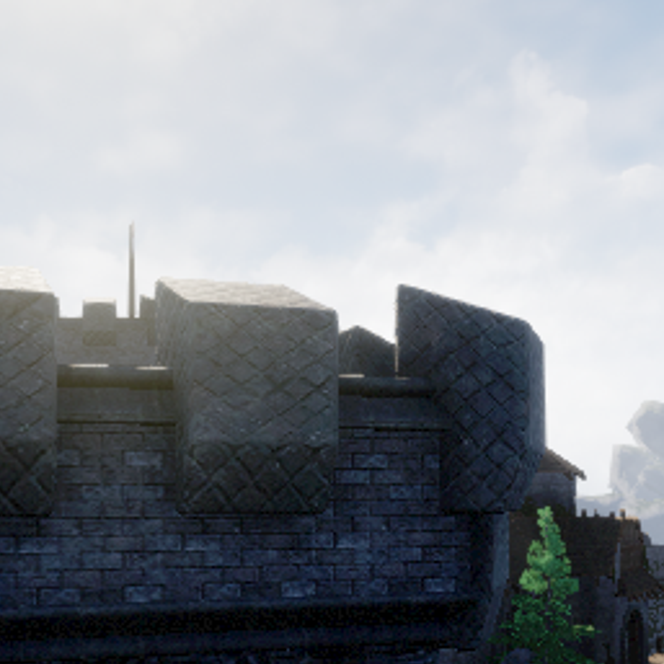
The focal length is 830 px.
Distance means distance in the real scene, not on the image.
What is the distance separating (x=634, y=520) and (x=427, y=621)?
4814 cm

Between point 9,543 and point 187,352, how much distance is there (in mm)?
2232

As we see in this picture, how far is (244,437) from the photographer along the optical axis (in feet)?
23.0

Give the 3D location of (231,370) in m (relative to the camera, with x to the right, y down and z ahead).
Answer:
(-0.87, 0.35, 7.08)

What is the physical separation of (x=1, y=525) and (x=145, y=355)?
28.9 m

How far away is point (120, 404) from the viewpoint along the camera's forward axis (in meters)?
7.07

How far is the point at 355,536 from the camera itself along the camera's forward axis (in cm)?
785

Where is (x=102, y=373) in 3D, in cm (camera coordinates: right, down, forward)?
(-201, 36, 710)

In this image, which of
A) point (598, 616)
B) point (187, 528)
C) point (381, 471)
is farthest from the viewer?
point (598, 616)

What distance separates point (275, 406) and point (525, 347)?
8.42 ft

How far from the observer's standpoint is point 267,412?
7158mm

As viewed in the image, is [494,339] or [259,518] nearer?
[259,518]

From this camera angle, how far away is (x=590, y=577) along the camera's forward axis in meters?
49.7

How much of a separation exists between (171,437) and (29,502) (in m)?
1.45

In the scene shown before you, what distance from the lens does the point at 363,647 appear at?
311 inches

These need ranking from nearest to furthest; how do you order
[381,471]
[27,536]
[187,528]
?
[27,536], [187,528], [381,471]

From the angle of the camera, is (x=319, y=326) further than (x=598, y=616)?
No

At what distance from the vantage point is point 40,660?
6426mm

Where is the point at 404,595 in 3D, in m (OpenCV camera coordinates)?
(0.70, 2.55, 7.91)

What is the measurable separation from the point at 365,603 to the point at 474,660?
120 ft

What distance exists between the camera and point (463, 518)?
8397mm

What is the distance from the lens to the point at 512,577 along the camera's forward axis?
44492mm

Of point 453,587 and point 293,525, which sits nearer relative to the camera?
point 293,525
